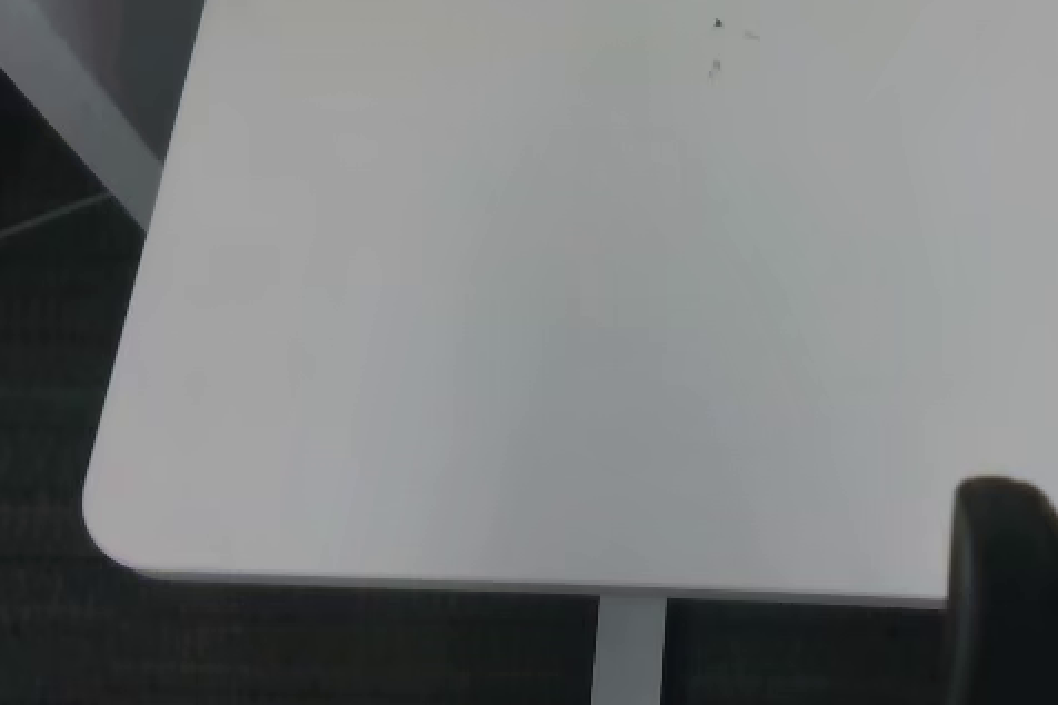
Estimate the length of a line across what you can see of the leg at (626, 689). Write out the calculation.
Actual size: about 7.0 cm
Edge pixels: (595, 688), (659, 691)
Size in pixels = sqrt((659 - 595)^2 + (691 - 688)^2) = 64 px
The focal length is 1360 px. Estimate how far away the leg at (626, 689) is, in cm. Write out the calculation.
Depth = focal length * actual size / size in pixels = 1360 * 7.0 / 64 = 148.8 cm
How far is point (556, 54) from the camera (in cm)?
59.1
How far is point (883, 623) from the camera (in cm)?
150.8
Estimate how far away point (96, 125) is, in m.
0.940
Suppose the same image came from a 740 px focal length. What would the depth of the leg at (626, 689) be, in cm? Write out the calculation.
Depth = focal length * actual size / size in pixels = 740 * 7.0 / 64 = 80.9 cm
